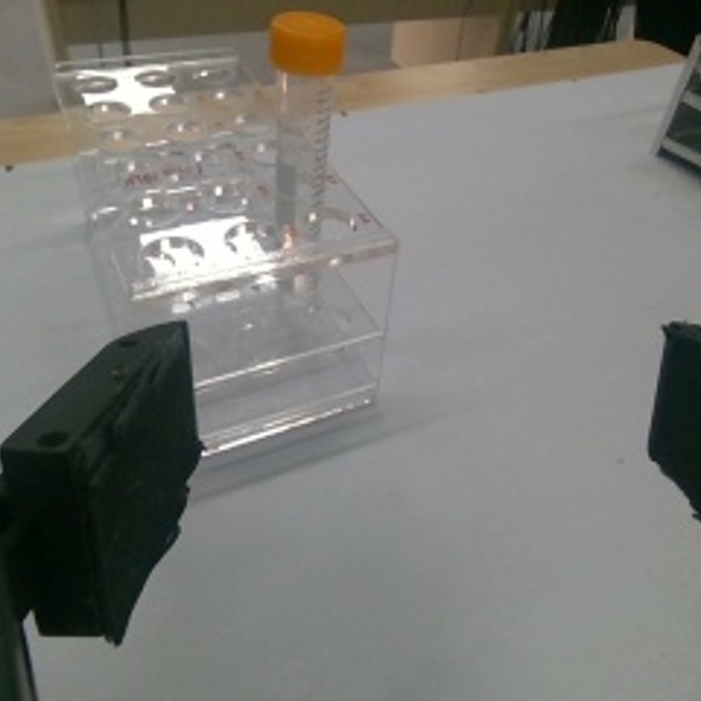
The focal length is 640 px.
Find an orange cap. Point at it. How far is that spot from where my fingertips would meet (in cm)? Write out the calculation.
Where the fingertips would meet: at (414, 362), depth ≈ 11.2 cm
Orange cap: at (305, 33), depth ≈ 16.9 cm
Forward = object depth − fingertip depth = 16.9 − 11.2 = 5.7 cm
Right of the fingertips ≈ -2.4 cm
Down from the fingertips ≈ -8.7 cm
Total distance = √(forward² + right² + down²) = √(5.7² + (-2.4)² + (-8.7)²) = 10.7 cm
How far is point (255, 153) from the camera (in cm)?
22.4
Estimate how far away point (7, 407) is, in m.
0.222
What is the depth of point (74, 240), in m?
0.293
